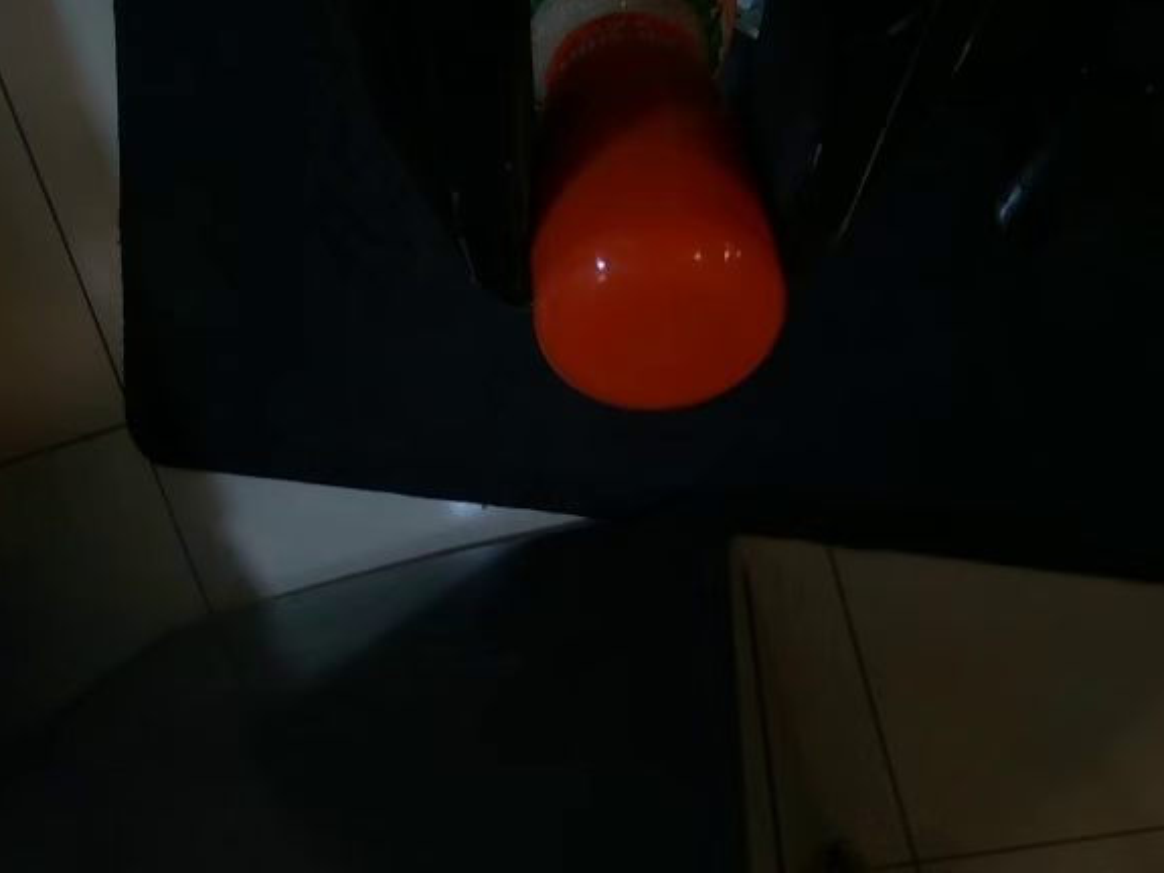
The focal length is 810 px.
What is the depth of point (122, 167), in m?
0.70
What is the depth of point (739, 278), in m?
0.07
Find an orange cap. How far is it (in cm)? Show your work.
Location: (654, 260)
Edge pixels: (539, 223), (768, 223)
Size in the image = 768 - 539 = 229 px
True size ~ 2.1 cm
Distance from the camera = focal length * true size / size in the image = 810 * 2.1 / 229 = 7.4 cm
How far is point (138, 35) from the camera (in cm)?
67.2
